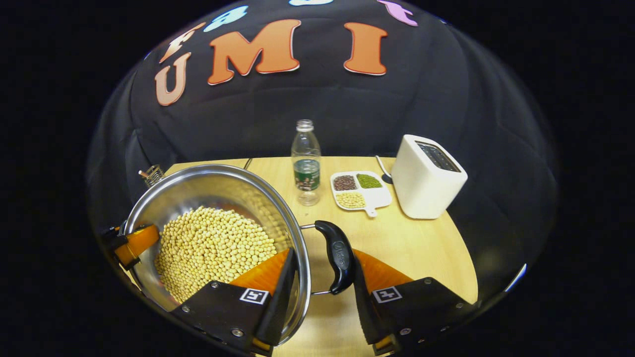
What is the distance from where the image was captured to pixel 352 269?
0.114 m

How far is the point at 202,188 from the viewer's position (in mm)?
199

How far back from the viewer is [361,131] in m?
0.581

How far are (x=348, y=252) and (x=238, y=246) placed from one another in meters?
0.140

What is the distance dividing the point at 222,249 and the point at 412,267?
0.350m

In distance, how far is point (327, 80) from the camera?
438 mm

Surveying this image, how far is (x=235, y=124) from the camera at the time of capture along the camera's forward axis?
0.545 meters

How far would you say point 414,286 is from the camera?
0.061 metres

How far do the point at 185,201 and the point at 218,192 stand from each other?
6.9 cm

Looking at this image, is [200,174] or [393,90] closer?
[200,174]

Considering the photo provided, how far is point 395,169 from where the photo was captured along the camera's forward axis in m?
0.445

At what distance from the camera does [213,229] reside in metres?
0.194

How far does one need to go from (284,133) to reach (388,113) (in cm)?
41.8

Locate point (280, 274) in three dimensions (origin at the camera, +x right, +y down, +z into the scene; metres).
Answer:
(-0.022, 0.061, 0.095)

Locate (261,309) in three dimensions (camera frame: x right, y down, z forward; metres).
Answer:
(-0.024, 0.060, 0.053)

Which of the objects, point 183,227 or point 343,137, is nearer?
point 183,227

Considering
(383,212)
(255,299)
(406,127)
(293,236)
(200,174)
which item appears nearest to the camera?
(255,299)

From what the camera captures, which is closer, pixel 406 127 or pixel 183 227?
pixel 183 227

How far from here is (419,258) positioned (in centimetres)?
27.8

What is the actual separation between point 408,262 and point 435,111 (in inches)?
26.49

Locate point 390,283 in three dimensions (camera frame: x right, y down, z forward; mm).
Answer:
(45, 60, 74)

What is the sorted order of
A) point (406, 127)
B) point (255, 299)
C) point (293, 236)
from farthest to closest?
point (406, 127) → point (293, 236) → point (255, 299)

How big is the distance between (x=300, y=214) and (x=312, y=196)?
0.186 ft
